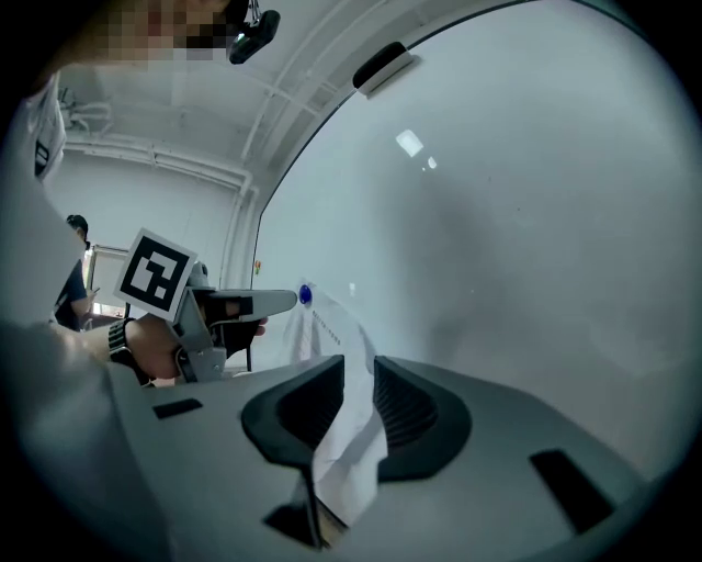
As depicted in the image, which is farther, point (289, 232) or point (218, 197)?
point (218, 197)

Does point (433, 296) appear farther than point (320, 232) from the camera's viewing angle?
No

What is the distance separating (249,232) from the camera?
1870mm

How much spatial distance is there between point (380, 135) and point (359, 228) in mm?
127

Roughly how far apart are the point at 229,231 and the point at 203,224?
335 mm

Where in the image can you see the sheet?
(344,438)

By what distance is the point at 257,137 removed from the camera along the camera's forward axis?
1484 mm

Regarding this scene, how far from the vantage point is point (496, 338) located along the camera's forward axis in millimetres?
76

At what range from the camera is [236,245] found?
1.758 m

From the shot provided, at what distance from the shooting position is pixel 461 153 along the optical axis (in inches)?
3.88

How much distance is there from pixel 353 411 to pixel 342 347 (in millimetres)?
71

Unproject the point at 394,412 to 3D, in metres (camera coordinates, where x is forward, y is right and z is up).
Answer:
(0.077, 0.024, -0.076)

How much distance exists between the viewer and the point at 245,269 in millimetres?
1781

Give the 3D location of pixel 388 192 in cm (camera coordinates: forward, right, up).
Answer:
(15.2, 3.6, 8.5)

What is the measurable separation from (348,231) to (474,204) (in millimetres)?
133

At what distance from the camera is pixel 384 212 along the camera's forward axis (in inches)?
6.05

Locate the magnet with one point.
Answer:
[305,295]

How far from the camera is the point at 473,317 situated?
8.9 cm

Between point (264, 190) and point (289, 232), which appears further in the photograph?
point (264, 190)
